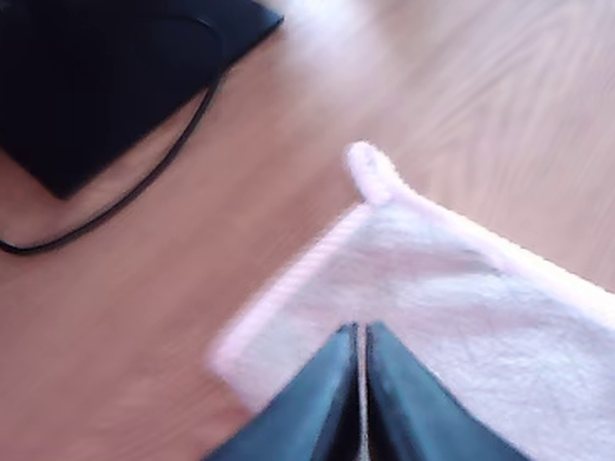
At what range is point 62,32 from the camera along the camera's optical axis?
501 millimetres

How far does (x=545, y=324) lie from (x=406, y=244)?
73mm

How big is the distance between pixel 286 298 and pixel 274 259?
0.122ft

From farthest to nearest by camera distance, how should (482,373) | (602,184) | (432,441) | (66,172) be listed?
(66,172)
(602,184)
(482,373)
(432,441)

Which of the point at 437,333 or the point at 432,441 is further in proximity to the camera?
the point at 437,333

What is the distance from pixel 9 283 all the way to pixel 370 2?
0.27 m

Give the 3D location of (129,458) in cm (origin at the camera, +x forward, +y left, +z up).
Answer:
(33.7, 7.6, -9.8)

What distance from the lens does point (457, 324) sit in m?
0.34

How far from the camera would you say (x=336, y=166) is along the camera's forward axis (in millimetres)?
410

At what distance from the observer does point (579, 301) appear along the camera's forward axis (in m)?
0.33

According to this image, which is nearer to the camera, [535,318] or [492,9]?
[535,318]

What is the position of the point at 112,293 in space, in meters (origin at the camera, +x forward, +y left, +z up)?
(0.388, 0.098, -0.031)

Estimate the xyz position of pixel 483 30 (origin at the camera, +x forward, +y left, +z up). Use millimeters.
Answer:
(448, -107, 121)

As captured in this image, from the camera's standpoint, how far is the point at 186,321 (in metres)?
0.37

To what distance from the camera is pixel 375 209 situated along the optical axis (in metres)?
0.37

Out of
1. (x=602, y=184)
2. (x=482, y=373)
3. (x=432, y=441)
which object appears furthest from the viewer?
(x=602, y=184)

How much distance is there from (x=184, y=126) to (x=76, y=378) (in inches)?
6.23

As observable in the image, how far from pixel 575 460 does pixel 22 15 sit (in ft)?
1.44

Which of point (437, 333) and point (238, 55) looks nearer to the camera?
point (437, 333)

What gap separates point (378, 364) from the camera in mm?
114

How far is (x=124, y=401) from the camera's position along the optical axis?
353 mm

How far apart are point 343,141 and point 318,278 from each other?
0.319 ft

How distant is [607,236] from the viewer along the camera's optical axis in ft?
1.17
